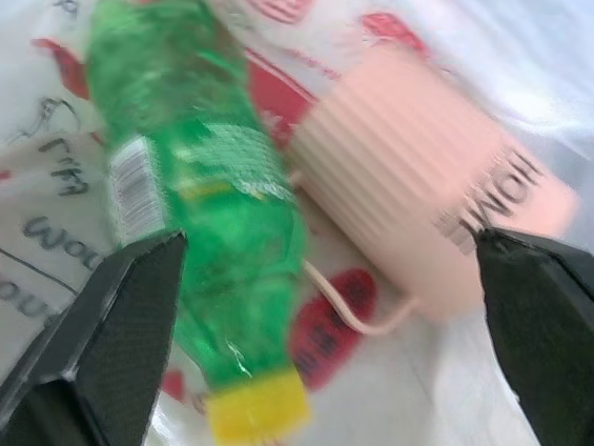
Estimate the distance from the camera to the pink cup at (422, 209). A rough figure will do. Somewhere near 15 cm.
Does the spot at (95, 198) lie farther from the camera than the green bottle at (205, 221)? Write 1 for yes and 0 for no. 1
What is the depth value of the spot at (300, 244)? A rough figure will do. Approximately 13 cm.
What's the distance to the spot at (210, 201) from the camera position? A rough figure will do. I'd say 12 cm.
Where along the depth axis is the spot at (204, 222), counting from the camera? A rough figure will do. The camera is 11 cm from the spot at (204, 222).
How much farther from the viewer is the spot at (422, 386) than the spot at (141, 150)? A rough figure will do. The gap is 5 cm.
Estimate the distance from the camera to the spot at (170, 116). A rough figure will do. It's 13 cm away.
